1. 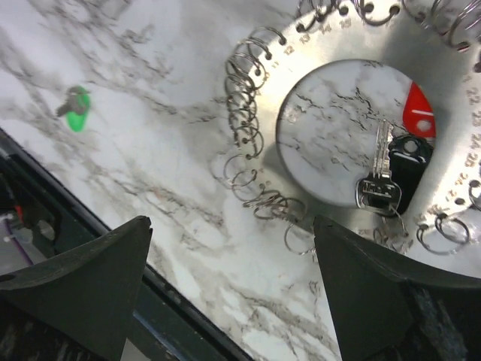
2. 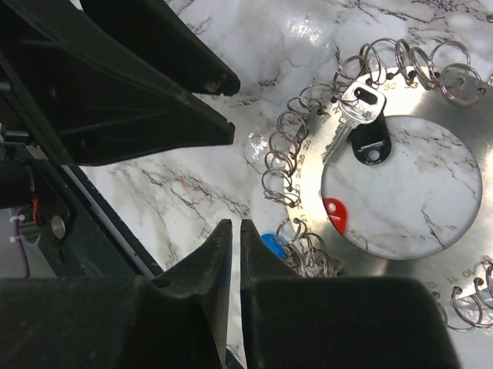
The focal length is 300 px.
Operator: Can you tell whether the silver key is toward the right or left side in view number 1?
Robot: right
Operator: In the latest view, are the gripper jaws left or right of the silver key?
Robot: left
